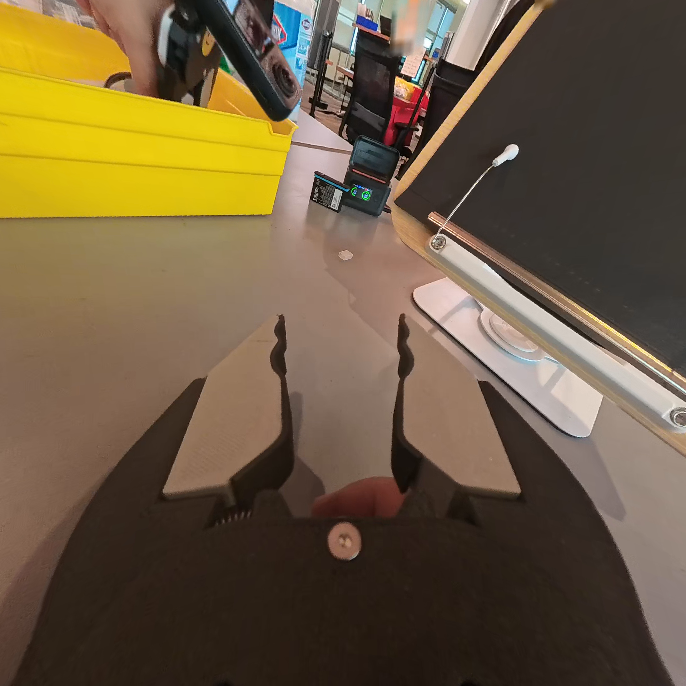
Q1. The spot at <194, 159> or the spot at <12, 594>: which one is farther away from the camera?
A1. The spot at <194, 159>

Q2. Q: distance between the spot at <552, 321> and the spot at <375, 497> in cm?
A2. 16.9 cm

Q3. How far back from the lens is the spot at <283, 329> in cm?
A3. 12.3 cm

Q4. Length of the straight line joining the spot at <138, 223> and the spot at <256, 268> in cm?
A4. 12.0 cm

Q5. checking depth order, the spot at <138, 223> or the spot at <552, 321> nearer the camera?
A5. The spot at <552, 321>

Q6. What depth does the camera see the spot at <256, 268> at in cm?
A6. 29.0 cm

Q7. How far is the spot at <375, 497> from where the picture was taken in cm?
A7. 16.9 cm

